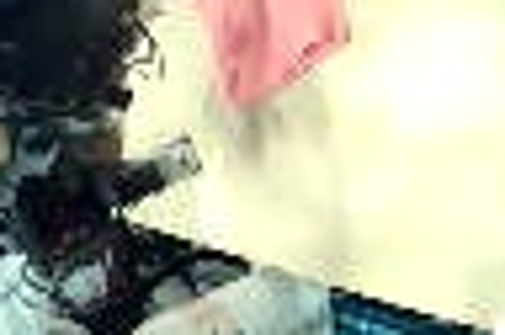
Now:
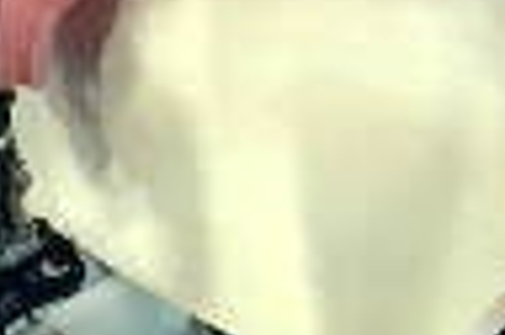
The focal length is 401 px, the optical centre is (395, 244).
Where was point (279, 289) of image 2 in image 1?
[428, 251]
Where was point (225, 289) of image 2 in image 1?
[381, 260]
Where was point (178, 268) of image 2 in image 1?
[337, 251]
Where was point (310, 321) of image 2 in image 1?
[450, 272]
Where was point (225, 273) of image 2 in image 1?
[384, 247]
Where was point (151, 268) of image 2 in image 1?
[307, 256]
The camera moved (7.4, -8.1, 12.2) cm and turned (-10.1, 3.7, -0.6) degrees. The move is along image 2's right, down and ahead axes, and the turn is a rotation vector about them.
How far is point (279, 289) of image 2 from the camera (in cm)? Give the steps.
Same point in image 1: (428, 251)
Lens distortion: small
Corrected for the turn = (428, 251) rotated by (10.1, -3.7, 0.6) degrees = (403, 180)
Disparity in x = 403 − 279 = 124 px
Pixels from centre = 403 − 395 = 8 px
Depth = (focal length × move right − pixels from centre × move ahead) ÷ disparity = (401 × 7.4 − 8 × 12.2) ÷ 124 = (2967.4 − 97.6) ÷ 124 = 2869.8 ÷ 124 = 23.1 cm
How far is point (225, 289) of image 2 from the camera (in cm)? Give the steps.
Same point in image 1: (381, 260)
Lens distortion: too large to triangulate
Depth by eye ≈ 25.2 cm
